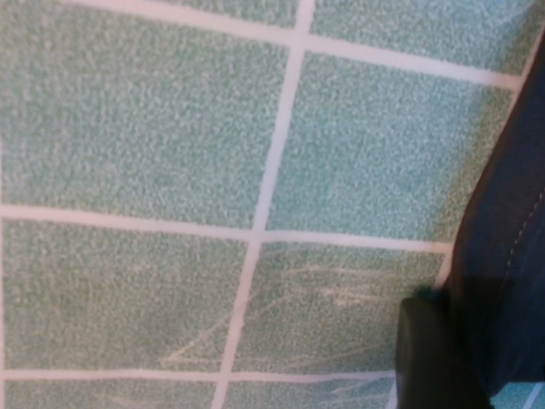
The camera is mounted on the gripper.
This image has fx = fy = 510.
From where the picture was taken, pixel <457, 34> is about 93mm away.
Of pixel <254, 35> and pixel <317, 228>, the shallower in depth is pixel <254, 35>.
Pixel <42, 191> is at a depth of 94mm.
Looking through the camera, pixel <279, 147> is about 97mm away.
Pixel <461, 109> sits 101mm from the camera.
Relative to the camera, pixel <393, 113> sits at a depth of 98mm.
